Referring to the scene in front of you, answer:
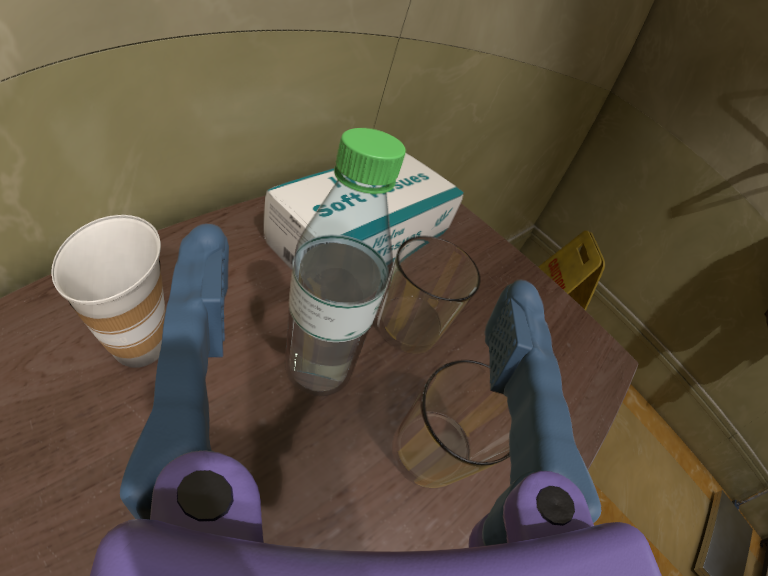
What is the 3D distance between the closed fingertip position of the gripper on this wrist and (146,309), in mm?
196

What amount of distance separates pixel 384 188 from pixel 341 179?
0.072 feet

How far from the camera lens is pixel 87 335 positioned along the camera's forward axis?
0.907ft

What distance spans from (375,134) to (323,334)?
0.13 meters

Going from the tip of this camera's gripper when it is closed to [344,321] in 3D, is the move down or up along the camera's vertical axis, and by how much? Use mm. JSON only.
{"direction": "down", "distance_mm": 22}

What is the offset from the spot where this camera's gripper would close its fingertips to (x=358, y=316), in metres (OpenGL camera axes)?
(-0.010, -0.019, -0.094)

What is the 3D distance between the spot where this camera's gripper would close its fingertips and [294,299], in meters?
0.11

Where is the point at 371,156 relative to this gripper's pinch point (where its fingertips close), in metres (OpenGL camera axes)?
(0.000, 0.059, -0.027)

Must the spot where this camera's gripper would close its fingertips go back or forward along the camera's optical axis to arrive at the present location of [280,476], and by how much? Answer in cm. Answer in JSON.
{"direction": "forward", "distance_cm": 12.0}

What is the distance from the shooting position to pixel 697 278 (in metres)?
1.24

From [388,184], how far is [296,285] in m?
0.09

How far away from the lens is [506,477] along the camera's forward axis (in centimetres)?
29.8

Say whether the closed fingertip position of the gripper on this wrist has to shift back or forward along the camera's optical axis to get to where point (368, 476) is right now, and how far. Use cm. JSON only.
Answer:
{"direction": "forward", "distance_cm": 13.9}

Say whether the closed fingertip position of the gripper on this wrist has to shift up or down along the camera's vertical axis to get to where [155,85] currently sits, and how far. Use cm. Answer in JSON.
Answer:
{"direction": "up", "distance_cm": 20.4}

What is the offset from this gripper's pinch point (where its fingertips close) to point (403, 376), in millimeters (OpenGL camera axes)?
(25, -86, -212)

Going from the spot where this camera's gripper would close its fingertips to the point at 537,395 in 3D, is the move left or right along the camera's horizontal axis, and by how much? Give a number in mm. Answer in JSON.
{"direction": "right", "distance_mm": 48}

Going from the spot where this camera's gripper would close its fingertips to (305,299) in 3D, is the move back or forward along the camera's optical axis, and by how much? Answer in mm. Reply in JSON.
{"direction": "forward", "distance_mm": 87}

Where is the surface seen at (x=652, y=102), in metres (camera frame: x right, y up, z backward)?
(1.115, 0.770, -1.120)

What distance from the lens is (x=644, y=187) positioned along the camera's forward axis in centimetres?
130.0

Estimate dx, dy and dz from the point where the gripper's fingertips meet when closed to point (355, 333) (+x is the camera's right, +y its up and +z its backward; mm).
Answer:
(-13, -32, -110)
